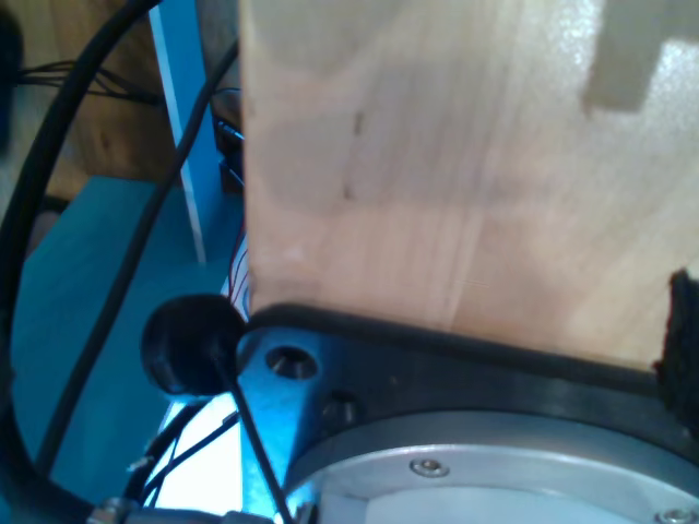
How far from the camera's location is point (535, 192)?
109mm

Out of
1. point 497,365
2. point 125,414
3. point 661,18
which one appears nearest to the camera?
point 661,18

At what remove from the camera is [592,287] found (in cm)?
12.1

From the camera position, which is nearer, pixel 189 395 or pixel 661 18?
pixel 661 18

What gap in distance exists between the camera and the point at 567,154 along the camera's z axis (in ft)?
0.338

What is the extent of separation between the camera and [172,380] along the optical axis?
14.6 cm

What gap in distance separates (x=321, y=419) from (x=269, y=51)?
0.088 m

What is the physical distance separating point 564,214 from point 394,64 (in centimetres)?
3.8

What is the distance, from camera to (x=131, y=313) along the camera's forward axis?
1.207 meters

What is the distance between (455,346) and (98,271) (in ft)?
4.120

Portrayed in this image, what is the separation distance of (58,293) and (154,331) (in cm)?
121.4

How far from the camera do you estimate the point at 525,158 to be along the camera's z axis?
10.5cm

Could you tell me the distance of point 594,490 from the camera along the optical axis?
5.56 inches

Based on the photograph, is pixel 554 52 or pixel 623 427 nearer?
pixel 554 52

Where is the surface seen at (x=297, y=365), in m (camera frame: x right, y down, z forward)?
(-0.011, 0.022, 0.147)

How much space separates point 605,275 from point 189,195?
3.727 ft

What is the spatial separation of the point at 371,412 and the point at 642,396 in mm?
56

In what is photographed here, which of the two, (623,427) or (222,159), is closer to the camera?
(623,427)

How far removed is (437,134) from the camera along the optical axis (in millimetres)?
105

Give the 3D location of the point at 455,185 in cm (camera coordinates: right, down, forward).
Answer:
(1.8, -1.4, 11.1)

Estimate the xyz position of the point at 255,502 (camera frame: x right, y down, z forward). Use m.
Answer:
(-0.025, 0.064, 0.181)

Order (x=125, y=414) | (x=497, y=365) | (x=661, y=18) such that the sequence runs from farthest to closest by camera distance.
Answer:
(x=125, y=414) → (x=497, y=365) → (x=661, y=18)

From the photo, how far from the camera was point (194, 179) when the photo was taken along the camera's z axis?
1194mm
